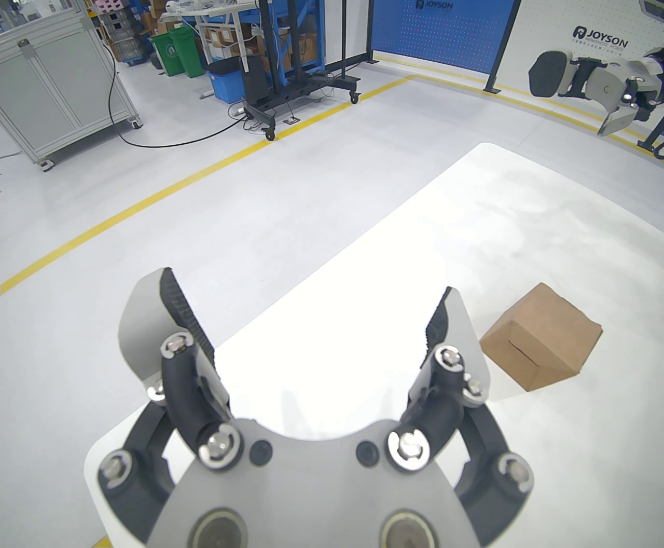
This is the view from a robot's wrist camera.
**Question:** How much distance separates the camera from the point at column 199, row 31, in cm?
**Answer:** 243.0 cm

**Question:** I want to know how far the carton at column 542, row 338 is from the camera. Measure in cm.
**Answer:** 25.2 cm

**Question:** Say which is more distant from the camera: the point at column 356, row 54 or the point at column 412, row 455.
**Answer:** the point at column 356, row 54

